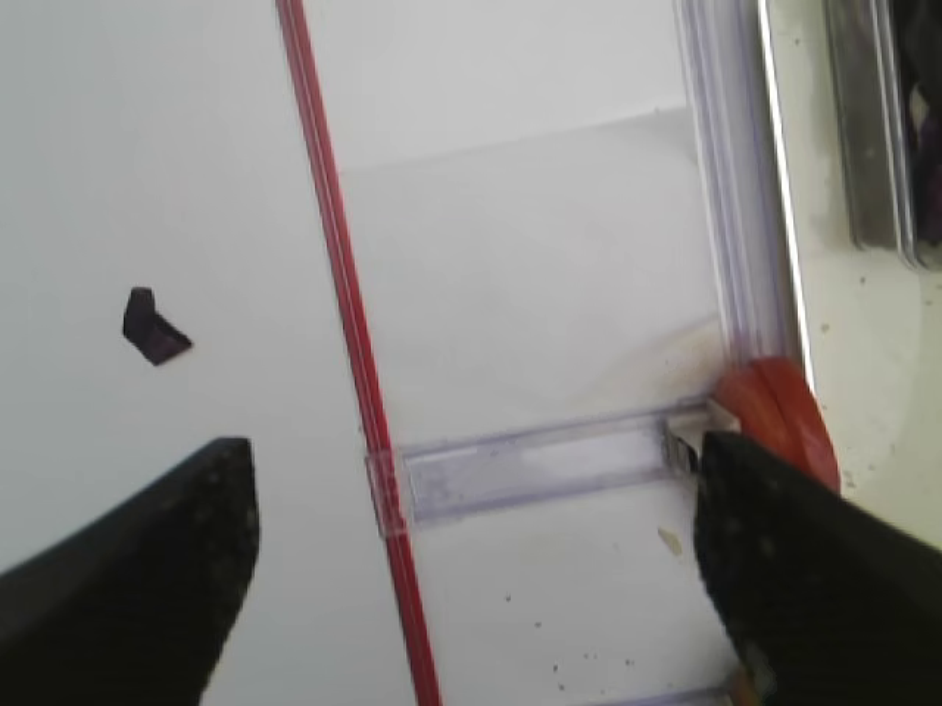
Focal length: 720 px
What is the depth value of the red strip at (398,543)?
[A] 4.9 cm
[B] 9.3 cm
[C] 33.1 cm
[D] 17.5 cm
Answer:
[C]
What's the planar correction from the current tool axis to the red strip at (398,543)?
[A] right: 3.3 cm / up: 14.6 cm
[B] left: 3.3 cm / down: 14.6 cm
[C] left: 3.3 cm / up: 14.6 cm
[D] right: 3.3 cm / down: 14.6 cm
Answer:
[B]
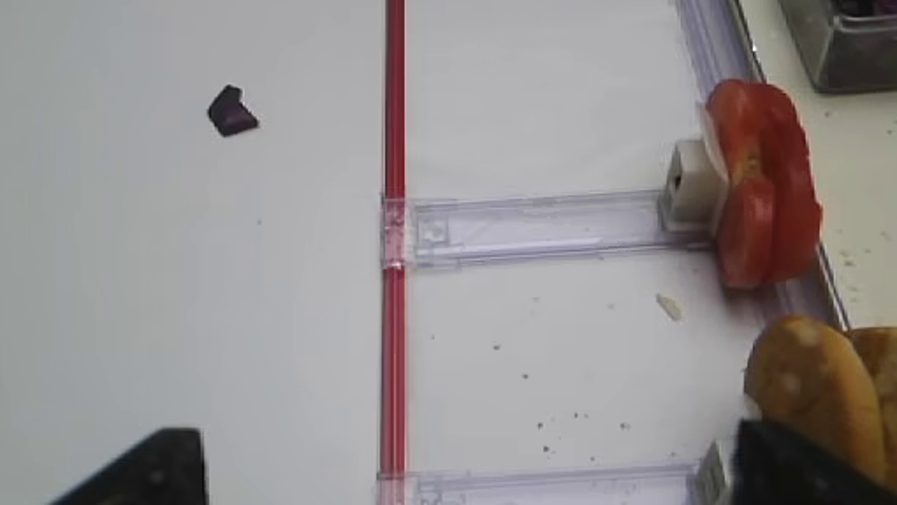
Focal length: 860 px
What is the depth value of the red strip at (394,400)?
[A] 19.4 cm
[B] 36.1 cm
Answer:
[B]
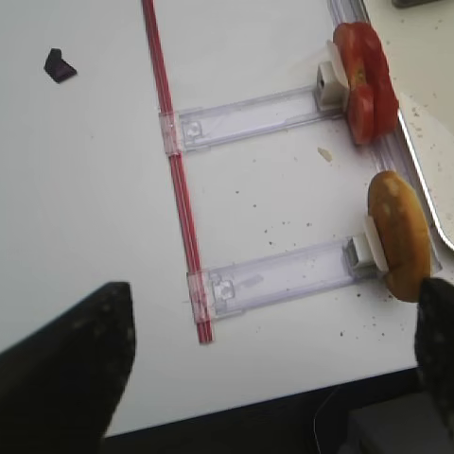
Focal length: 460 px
What is the depth value of the red strip at (182,196)?
[A] 37.7 cm
[B] 66.9 cm
[C] 210.6 cm
[D] 118.7 cm
Answer:
[A]
